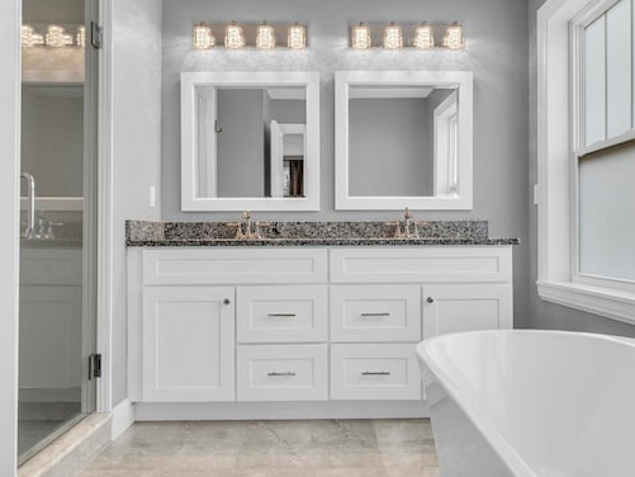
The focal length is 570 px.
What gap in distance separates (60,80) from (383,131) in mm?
1750

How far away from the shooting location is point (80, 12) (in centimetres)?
231

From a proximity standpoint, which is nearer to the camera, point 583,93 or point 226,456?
point 226,456

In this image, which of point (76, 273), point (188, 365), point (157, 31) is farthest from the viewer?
point (157, 31)

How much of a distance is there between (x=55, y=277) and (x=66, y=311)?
0.17 meters

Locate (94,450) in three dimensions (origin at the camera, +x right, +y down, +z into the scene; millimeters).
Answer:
(-892, 850, 2328)

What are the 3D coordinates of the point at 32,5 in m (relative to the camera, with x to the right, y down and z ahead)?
(-0.96, -0.78, 1.94)

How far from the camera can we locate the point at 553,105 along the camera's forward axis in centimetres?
296

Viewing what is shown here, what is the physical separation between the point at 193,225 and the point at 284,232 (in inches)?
20.4

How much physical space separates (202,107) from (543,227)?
6.59ft

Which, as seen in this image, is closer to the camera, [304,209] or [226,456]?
[226,456]

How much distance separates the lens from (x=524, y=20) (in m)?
3.26

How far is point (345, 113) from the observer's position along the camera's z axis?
128 inches

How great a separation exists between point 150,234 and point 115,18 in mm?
1059

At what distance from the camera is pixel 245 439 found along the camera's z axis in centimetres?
251

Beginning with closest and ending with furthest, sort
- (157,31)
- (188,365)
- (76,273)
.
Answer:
(76,273), (188,365), (157,31)

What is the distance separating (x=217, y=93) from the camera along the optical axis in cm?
330

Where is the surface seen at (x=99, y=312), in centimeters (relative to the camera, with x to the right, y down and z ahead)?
(-94, 32, 249)

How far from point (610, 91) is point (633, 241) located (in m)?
0.72

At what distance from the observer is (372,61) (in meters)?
3.26

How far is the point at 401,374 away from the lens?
8.84ft

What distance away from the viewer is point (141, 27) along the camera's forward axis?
9.58 ft

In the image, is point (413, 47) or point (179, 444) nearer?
point (179, 444)
